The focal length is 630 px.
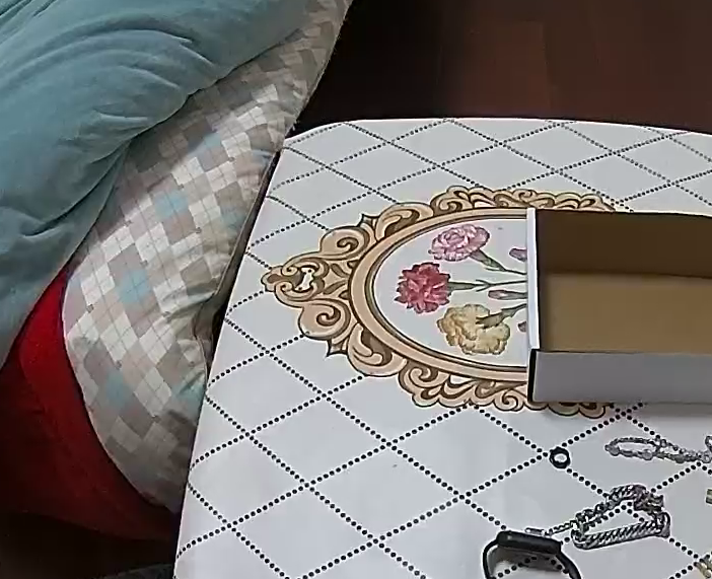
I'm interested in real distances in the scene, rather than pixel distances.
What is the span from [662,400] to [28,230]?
0.506 meters

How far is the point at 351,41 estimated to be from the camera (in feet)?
5.098

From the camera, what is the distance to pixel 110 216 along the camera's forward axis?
549 millimetres

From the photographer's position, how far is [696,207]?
0.485m

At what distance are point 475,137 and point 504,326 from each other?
0.712 ft

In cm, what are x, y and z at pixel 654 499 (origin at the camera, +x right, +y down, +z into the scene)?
(18.7, 12.9, 34.2)

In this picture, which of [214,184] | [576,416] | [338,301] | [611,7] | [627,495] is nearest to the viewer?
[627,495]

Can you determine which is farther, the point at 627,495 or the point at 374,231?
the point at 374,231

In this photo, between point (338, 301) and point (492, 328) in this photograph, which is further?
point (338, 301)

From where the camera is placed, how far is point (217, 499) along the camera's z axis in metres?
0.414

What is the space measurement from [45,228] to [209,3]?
266 mm

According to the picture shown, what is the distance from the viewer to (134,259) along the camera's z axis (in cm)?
52.1

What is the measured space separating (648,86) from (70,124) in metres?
1.235

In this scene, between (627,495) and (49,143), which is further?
(49,143)

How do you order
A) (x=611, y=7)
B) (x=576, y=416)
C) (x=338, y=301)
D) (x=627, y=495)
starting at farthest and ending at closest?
(x=611, y=7) > (x=338, y=301) > (x=576, y=416) > (x=627, y=495)

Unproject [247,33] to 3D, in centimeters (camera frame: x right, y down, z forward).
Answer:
(-12.9, -27.9, 63.2)

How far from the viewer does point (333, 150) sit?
60.3cm

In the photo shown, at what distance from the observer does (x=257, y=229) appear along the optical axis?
560 mm

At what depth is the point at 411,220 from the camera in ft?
1.731

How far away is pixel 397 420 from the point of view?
0.421m

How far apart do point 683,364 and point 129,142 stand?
0.540 m

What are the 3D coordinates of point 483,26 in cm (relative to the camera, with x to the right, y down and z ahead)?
(28.3, -69.6, 150.5)

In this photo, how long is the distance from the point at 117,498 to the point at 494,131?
1.665ft
